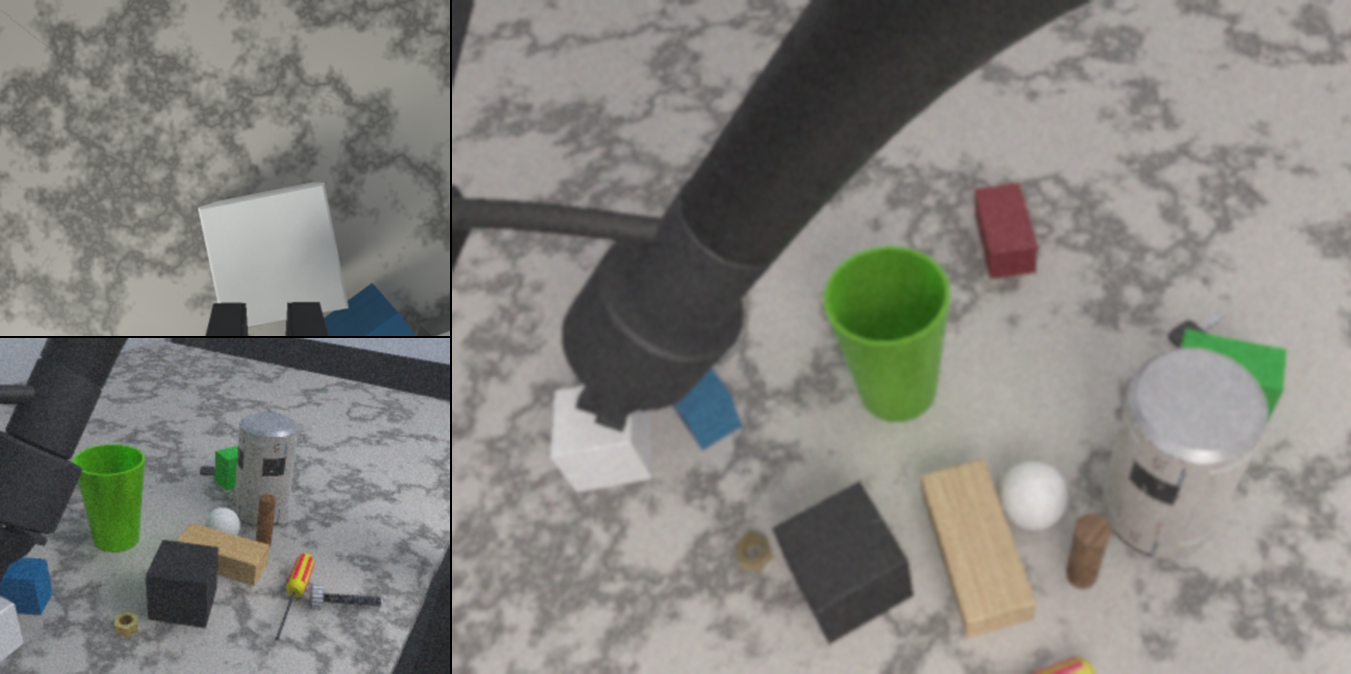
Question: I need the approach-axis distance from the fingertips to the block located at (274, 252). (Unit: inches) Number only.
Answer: 1.2

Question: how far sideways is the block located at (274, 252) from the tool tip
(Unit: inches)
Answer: 0.1 to the right

